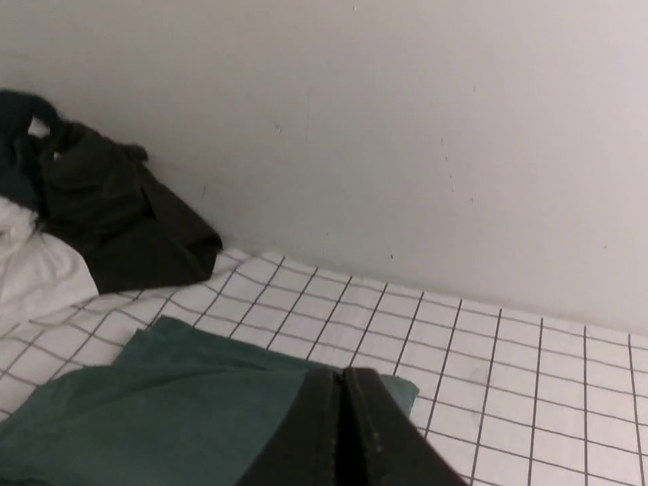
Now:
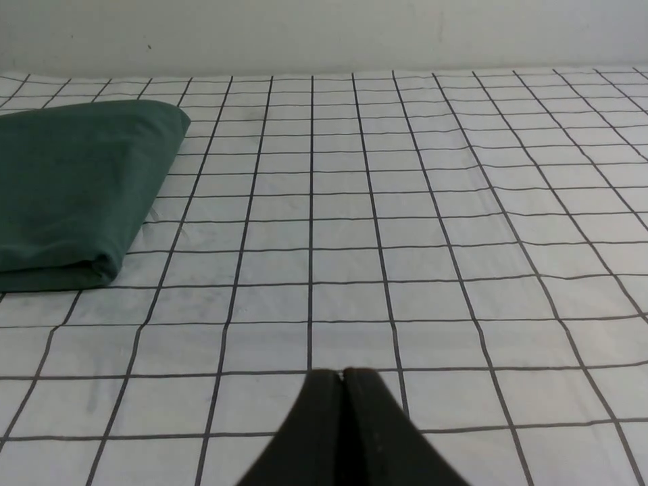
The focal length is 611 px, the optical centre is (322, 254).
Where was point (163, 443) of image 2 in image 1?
out of view
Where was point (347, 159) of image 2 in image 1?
[566, 482]
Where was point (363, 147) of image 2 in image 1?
[585, 466]
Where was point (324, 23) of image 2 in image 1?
[566, 277]
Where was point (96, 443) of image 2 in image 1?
out of view
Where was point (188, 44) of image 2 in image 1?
[427, 265]
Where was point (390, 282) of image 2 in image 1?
out of view
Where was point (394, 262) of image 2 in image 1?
out of view
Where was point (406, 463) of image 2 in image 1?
on the gripper
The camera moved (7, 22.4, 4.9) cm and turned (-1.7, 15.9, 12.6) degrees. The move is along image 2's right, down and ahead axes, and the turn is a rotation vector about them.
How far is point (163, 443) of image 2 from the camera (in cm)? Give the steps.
Same point in image 1: out of view, so can't triangulate
Depth by eye ≈ 28.0 cm
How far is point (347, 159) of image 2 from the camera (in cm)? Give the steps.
Same point in image 1: (566, 482)
Lens distortion: small
Without the rotation = (566, 482) rotated by (1.7, -15.9, -12.6) degrees = (422, 409)
Shift in y = 409 − 159 = 250 px
Pixels from centre = 409 − 254 = 155 px
Depth = (focal length × move down − pixels from centre × move ahead) / shift = (611 × 22.4 − 155 × 4.9) / 250 = (13686.4 − 759.5) / 250 = 12926.9 / 250 = 51.7 cm
